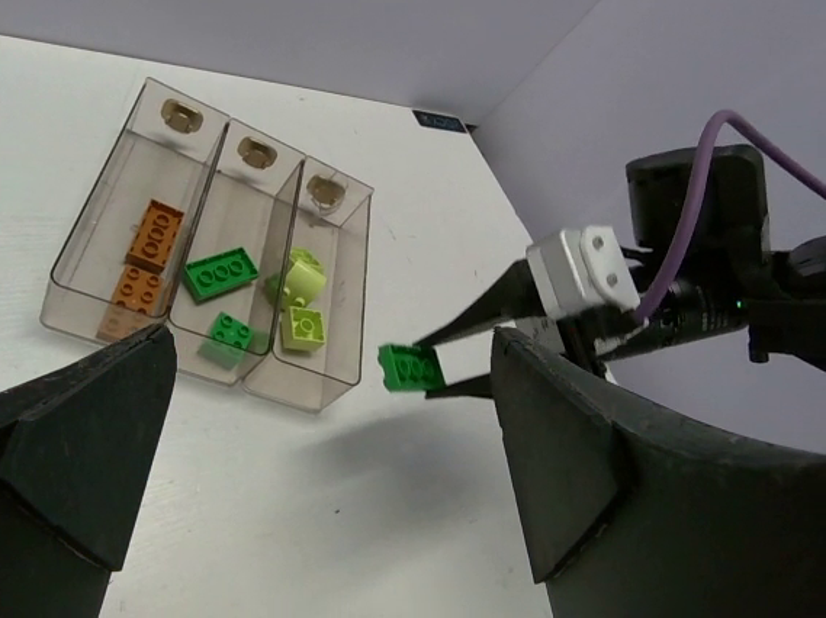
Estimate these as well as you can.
The bright green lego @ <411, 367> lies, in relation to the orange-brown lego @ <150, 251>, on the right side of it in the image.
Considering only the image's vertical axis, the way the orange-brown lego @ <150, 251> lies from the bright green lego @ <411, 367> is up.
